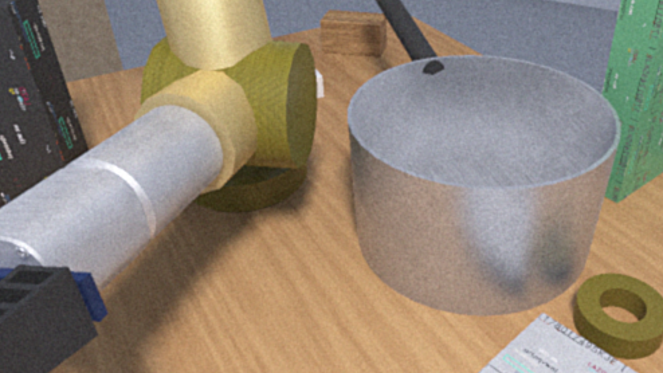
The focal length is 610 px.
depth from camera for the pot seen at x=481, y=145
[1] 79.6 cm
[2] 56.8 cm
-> [2] 56.8 cm
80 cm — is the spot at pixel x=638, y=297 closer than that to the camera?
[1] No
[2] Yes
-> [2] Yes
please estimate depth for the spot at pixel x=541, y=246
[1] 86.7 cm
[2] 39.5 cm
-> [2] 39.5 cm
